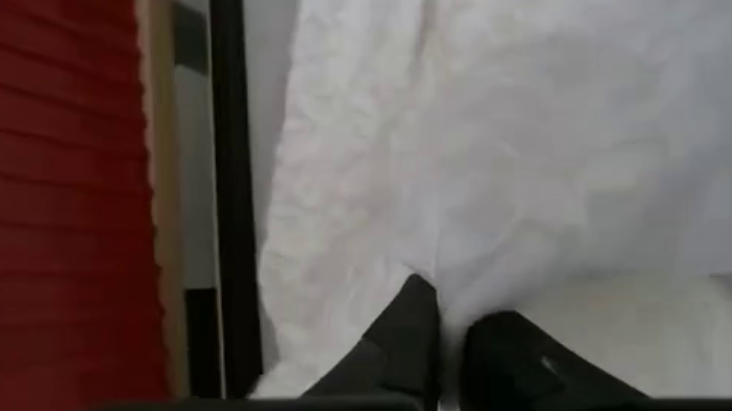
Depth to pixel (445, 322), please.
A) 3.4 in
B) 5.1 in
A
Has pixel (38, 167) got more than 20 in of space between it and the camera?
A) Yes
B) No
B
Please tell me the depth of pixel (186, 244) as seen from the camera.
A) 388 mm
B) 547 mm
A
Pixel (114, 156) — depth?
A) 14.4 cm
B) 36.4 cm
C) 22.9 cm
B
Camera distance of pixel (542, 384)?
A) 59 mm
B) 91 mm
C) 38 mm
A
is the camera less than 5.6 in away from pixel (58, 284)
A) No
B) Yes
A
